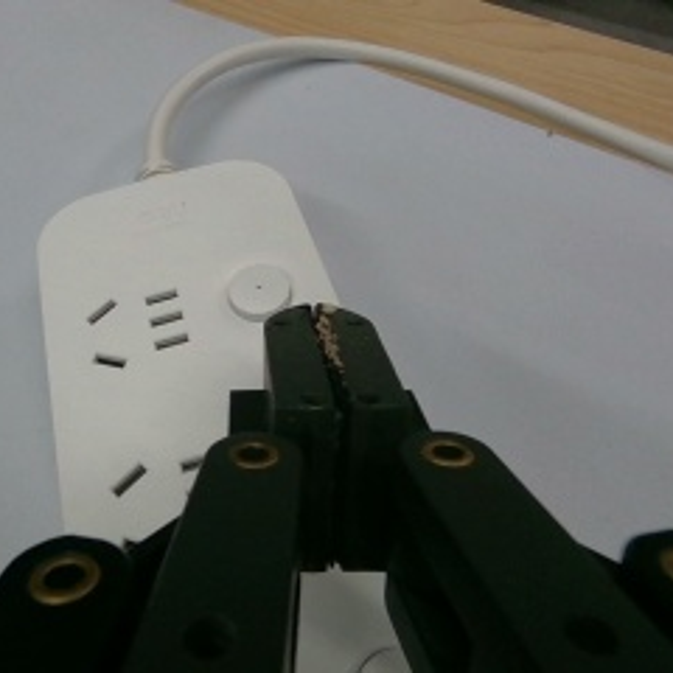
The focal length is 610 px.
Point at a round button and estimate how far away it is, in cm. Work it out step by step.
Pixel: (259, 287)
Edge pixels: (232, 307), (285, 275)
Size in the image = sqrt((285 - 232)^2 + (307 - 275)^2) = 62 px
Actual size ≈ 1.4 cm
Depth = focal length * actual size / size in the image = 610 * 1.4 / 62 = 13.8 cm
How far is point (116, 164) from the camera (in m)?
0.213
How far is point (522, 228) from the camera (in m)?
0.183
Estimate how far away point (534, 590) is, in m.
0.051
